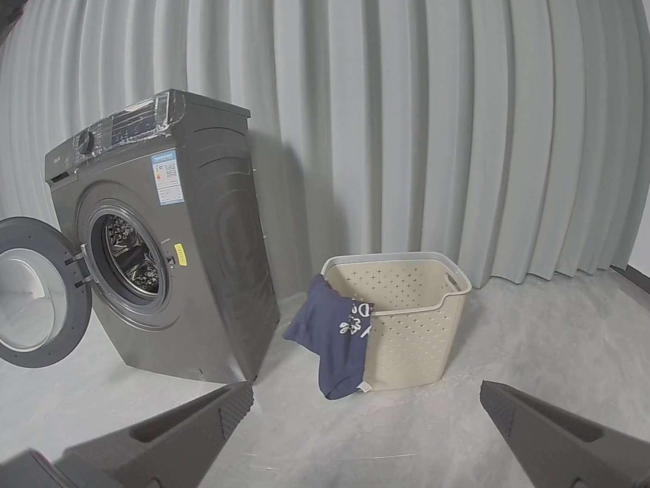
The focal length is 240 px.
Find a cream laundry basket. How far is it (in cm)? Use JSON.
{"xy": [418, 292], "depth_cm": 82.9}
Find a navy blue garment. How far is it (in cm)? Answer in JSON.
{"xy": [329, 325], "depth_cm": 53.2}
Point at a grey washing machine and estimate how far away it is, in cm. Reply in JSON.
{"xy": [160, 247], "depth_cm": 49.9}
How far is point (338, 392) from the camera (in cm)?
57.8
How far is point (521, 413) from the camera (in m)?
0.069
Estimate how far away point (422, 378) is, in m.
0.692
